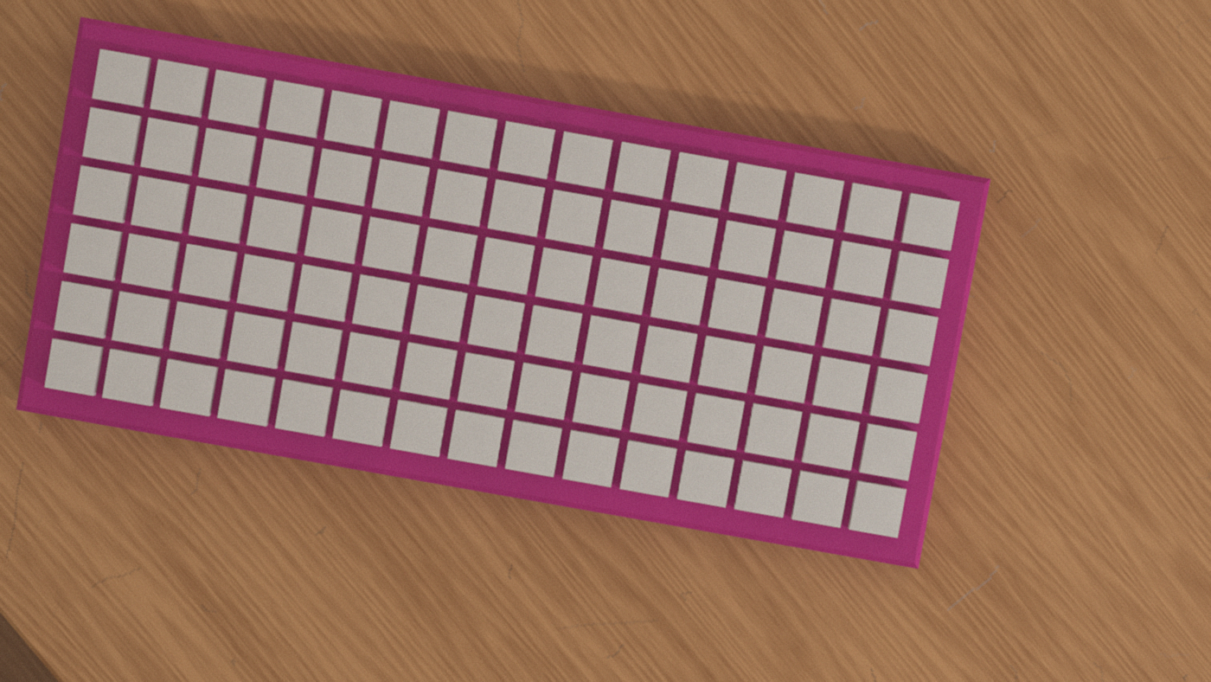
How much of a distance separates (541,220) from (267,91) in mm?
98

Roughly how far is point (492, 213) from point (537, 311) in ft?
0.11

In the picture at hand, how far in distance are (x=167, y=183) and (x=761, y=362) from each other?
0.659 feet

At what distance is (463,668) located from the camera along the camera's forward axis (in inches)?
24.11

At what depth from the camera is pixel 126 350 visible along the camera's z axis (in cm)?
59.4

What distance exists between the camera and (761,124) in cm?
60.5

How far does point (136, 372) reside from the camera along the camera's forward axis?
1.940 feet

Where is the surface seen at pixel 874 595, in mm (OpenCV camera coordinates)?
(91, 85, 611)

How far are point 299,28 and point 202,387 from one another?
12.3 centimetres

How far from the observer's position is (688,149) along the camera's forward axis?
0.59 m

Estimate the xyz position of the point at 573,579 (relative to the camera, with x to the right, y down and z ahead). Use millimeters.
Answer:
(-11, 80, 611)

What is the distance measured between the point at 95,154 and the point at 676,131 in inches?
7.41

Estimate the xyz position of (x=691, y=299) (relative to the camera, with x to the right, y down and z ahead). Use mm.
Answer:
(28, -13, 590)

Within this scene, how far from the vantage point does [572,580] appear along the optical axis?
61.1 centimetres

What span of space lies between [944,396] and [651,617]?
12.2 centimetres

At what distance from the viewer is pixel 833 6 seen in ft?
1.98

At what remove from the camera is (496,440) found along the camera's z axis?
0.59m

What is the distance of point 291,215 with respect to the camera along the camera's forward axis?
0.59 meters
